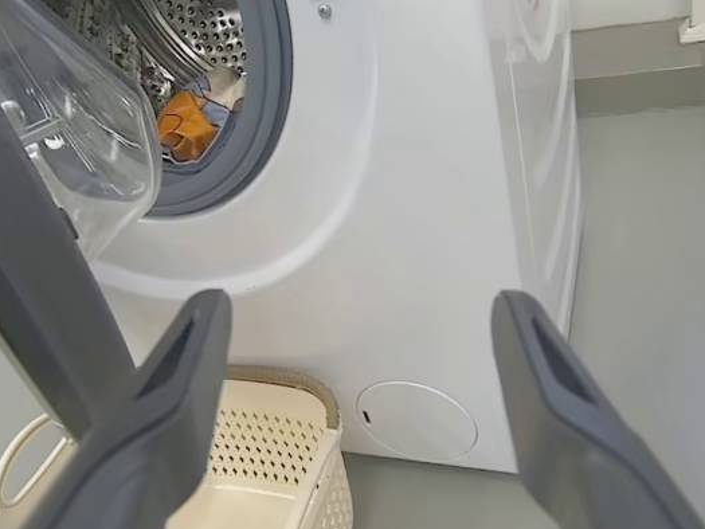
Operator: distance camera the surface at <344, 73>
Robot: ~0.385 m
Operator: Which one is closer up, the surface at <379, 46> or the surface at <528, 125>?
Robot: the surface at <379, 46>
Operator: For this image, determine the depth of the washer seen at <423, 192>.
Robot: ~0.398 m
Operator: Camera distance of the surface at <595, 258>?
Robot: ~0.743 m
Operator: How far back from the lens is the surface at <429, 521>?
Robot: ~0.544 m
